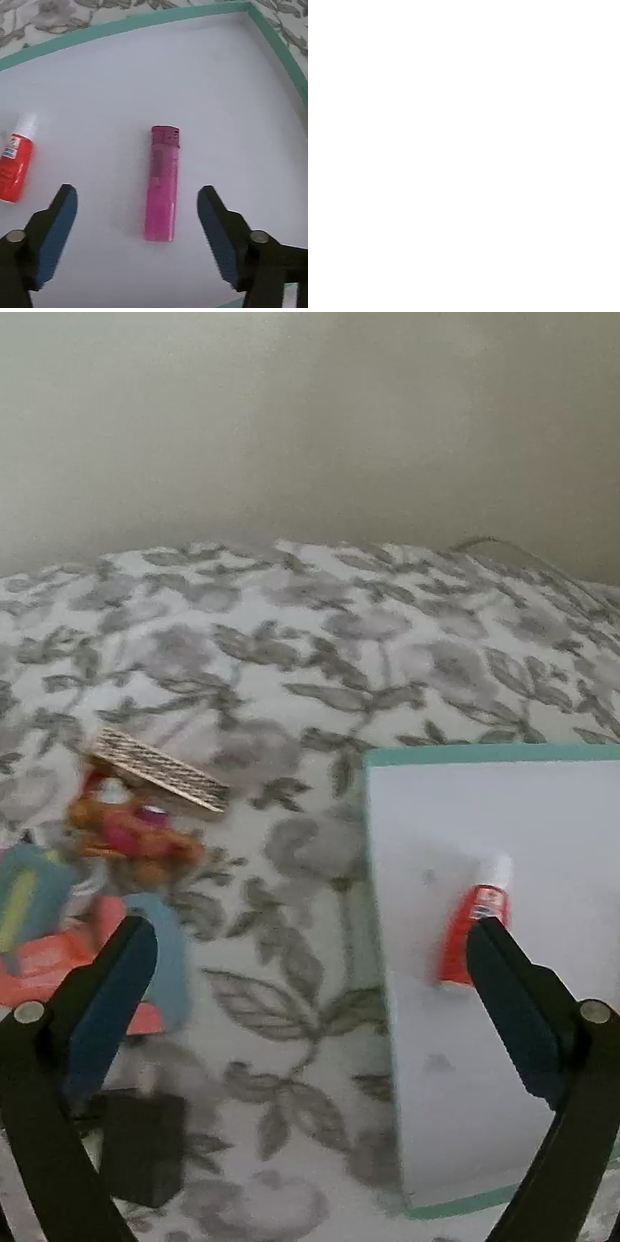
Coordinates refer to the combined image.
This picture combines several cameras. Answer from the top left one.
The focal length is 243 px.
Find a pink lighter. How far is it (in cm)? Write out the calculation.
Position in the image: (162, 182)
Endpoints: (147, 182), (177, 184)
Apparent span = √((177 − 147)² + (184 − 182)²) = 30 px
Real span ≈ 2.0 cm
Distance = focal length × real span ÷ apparent span = 243 × 2.0 ÷ 30 = 16.2 cm
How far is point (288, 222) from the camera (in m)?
0.141
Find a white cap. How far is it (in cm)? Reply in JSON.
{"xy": [26, 124], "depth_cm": 17.8}
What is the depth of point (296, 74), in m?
0.165
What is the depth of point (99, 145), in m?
0.182
